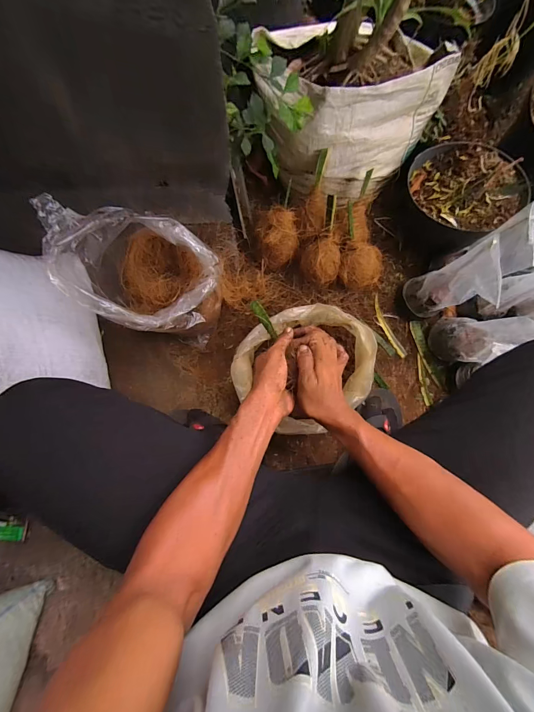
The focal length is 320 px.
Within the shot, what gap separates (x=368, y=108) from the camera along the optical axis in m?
0.595

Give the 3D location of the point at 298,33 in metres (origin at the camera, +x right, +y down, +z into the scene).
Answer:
(0.063, -0.655, 0.647)

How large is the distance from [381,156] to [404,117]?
7.6 cm

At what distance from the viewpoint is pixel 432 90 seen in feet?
2.022

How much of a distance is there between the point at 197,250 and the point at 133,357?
0.299m

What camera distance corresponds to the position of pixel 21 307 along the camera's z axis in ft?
1.668

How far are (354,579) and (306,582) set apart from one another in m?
0.058

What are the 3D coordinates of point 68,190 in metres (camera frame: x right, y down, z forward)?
(-0.405, -0.338, 0.650)

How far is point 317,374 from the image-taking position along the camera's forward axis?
41.8cm

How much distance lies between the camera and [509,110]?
2.963ft

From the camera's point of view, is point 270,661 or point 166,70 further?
point 166,70

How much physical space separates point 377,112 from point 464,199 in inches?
10.28

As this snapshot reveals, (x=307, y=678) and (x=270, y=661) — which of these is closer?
(x=307, y=678)

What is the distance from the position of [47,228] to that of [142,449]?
342 millimetres

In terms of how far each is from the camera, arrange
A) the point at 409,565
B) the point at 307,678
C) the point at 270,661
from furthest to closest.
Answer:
1. the point at 409,565
2. the point at 270,661
3. the point at 307,678

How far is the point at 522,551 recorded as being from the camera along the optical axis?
0.873ft

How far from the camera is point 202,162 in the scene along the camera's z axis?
608 millimetres

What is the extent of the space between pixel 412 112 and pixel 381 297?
36.9 centimetres

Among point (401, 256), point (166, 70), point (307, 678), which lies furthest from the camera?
point (401, 256)

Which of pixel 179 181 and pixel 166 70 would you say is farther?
pixel 179 181

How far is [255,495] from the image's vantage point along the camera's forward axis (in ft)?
1.345

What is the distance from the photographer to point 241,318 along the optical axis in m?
0.752

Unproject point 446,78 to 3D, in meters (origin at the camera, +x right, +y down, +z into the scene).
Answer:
(0.346, -0.533, 0.612)
